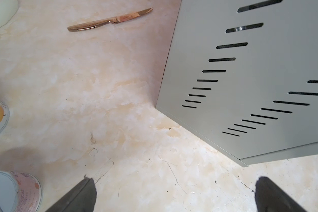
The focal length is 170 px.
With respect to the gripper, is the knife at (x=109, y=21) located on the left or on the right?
Left.

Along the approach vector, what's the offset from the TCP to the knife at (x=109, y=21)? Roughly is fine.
39 centimetres.

